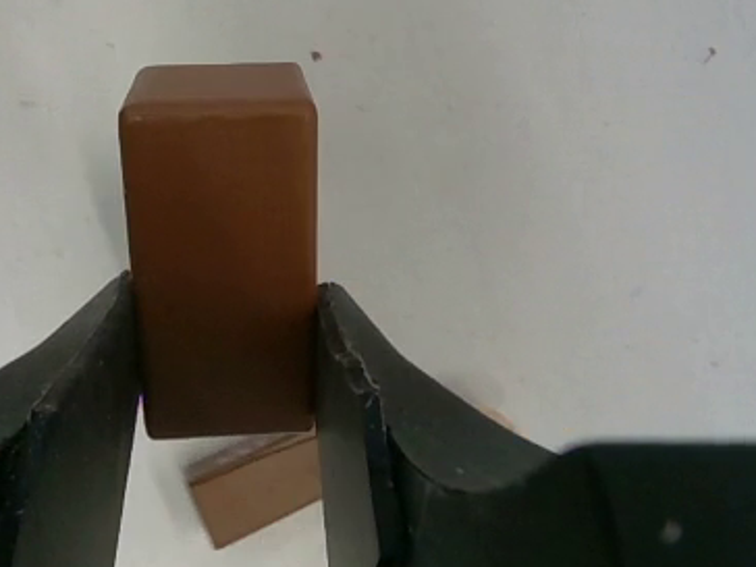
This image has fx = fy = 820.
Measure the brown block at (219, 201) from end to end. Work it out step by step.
Real size ≈ 6.2 cm
Endpoints: (216, 67), (226, 433)
Size in the image = sqrt((226 - 216)^2 + (433 - 67)^2) = 366 px
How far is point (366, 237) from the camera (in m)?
0.373
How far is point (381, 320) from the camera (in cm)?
37.1
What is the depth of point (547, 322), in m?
0.381
